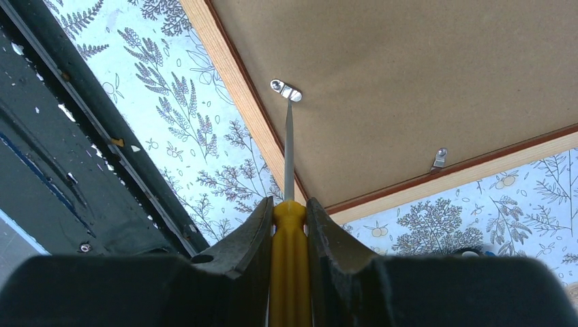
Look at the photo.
Depth of the surface at (184, 223) from the viewer?
a) 14.6 cm
b) 28.6 cm
c) 109.2 cm
d) 55.9 cm
-> b)
If you stretched a string from the surface at (129, 209) straight to the surface at (350, 241), how long would it be?
a) 24.5 cm
b) 38.5 cm
-> a)
How far back from the lens is the surface at (129, 209)?
a) 17.1 cm
b) 26.7 cm
c) 10.9 cm
d) 41.8 cm
-> b)
